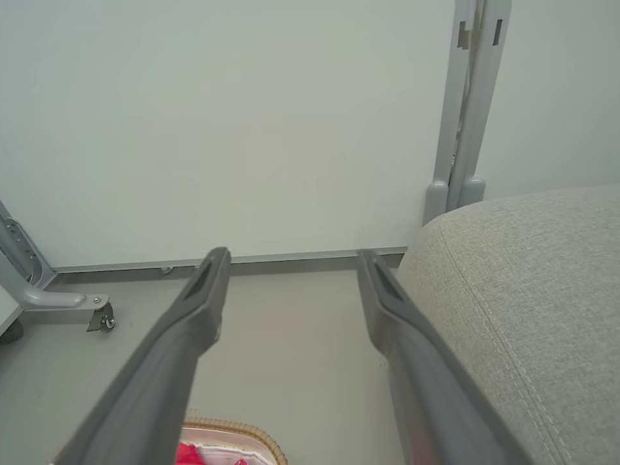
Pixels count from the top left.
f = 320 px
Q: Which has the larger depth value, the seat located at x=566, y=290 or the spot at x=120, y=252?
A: The spot at x=120, y=252 sits farther back.
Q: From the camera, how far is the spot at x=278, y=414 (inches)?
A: I'd estimate 20.5 inches.
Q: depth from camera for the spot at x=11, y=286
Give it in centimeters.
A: It's 62.3 centimeters away.
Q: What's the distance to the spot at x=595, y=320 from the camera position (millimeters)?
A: It's roughly 225 millimeters from the lens.
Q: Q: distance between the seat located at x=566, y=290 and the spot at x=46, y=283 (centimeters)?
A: Somewhere around 101.1 centimeters.
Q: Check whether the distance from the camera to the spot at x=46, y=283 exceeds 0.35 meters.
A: Yep.
